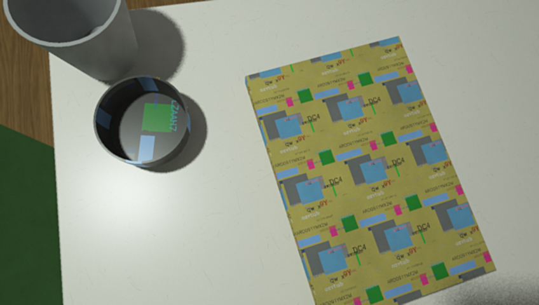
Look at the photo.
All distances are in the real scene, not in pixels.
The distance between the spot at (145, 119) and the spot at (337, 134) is 7.3 inches.
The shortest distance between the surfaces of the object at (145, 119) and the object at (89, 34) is 0.7 inches.
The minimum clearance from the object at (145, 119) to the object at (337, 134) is 2.4 inches.
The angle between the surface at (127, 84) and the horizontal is 88 deg.
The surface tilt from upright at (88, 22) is 8 deg.
